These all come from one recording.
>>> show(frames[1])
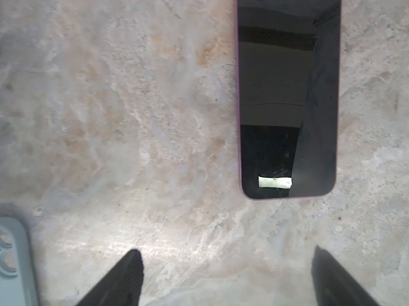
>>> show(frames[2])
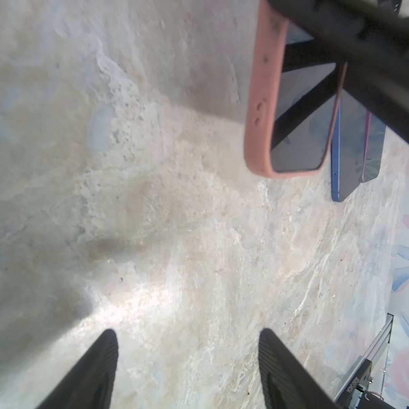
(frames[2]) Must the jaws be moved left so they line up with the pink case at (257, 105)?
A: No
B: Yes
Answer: A
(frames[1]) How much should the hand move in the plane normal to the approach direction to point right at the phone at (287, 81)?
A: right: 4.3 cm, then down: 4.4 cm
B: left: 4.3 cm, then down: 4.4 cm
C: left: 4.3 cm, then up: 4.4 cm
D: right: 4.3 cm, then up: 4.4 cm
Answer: D
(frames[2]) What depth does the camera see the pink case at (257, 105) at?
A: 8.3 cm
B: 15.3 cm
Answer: A
